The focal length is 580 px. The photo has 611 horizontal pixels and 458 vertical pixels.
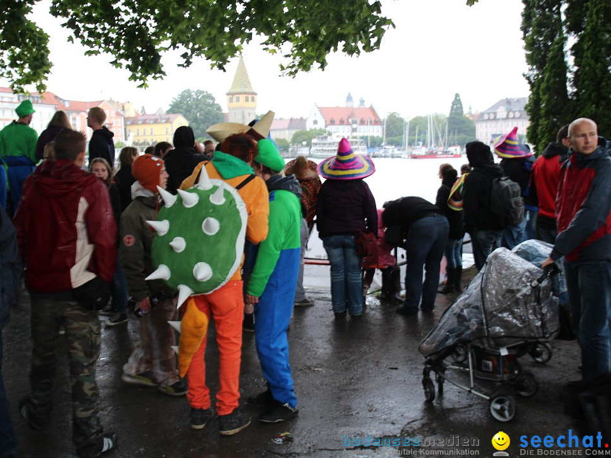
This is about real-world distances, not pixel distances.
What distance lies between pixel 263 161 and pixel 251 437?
193cm

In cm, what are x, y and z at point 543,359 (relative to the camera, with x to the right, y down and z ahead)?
(216, 119, 531)

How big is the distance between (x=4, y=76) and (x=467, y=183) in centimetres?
888

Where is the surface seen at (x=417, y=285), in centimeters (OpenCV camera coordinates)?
(133, 67, 692)

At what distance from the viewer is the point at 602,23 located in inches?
403

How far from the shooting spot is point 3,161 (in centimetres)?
847

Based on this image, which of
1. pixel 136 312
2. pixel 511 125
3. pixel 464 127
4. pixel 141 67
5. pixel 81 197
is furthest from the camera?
pixel 464 127

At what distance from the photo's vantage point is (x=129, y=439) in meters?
3.98

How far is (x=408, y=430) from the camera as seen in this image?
4.13 m

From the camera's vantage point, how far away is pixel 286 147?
33.2ft

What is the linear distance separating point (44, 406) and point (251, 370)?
72.0 inches

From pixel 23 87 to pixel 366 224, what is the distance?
7.99 metres

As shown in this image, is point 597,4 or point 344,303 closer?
point 344,303

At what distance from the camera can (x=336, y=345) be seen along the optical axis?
5.99 metres

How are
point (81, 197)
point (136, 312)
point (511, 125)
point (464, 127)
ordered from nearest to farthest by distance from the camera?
point (81, 197), point (136, 312), point (511, 125), point (464, 127)

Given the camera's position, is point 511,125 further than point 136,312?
Yes

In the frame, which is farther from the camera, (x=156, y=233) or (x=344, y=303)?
(x=344, y=303)

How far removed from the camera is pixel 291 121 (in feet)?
64.3

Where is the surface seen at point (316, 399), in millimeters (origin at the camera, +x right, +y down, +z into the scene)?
(89, 1367, 4670)

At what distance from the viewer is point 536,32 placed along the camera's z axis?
11388 mm

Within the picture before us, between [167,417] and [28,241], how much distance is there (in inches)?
64.8

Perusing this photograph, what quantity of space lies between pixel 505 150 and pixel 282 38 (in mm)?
3678

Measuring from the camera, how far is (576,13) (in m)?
10.9
